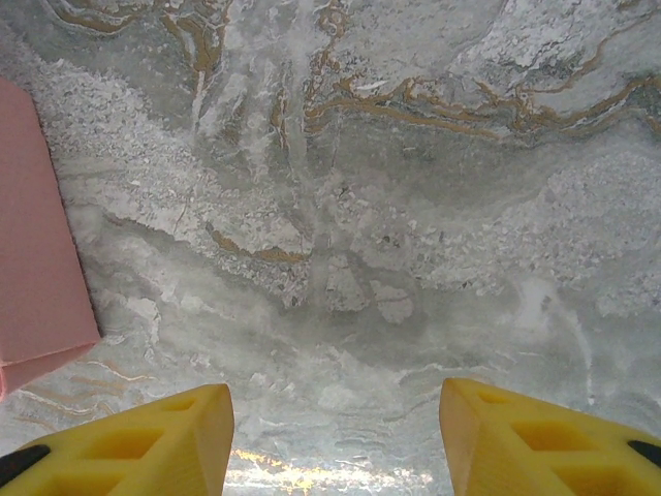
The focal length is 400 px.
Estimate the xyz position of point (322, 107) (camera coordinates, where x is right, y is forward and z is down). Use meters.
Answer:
(-0.003, 0.143, -0.050)

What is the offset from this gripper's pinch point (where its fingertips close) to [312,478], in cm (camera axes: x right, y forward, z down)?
(-0.8, 4.7, 4.5)

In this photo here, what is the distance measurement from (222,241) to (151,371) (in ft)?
0.182

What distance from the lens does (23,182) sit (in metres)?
0.138

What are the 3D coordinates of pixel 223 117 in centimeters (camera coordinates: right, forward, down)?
(-4.0, 14.8, -4.8)

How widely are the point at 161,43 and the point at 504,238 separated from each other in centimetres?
14.4

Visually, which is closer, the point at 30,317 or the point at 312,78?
the point at 30,317

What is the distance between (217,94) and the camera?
0.487 feet

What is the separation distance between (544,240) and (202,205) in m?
0.120

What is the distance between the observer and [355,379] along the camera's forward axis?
13.9 centimetres

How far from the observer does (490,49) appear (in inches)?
5.38

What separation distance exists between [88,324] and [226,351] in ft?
0.168

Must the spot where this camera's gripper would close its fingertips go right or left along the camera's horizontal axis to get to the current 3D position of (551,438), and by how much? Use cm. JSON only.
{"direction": "right", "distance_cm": 3.8}

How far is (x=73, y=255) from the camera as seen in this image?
15.0 centimetres

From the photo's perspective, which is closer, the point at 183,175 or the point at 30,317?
the point at 30,317

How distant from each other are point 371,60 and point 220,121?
59 mm

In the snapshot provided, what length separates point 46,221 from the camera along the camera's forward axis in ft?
0.468

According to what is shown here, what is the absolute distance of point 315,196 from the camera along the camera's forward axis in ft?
0.469

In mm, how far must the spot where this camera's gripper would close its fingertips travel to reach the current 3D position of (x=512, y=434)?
40

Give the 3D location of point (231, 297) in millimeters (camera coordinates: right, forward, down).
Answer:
(-36, 146, 18)

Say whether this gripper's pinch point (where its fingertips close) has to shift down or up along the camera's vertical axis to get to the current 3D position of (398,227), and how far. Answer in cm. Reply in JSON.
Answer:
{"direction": "up", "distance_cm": 4.2}

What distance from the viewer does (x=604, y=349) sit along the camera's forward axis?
0.425 feet

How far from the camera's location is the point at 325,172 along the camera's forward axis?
0.143 meters
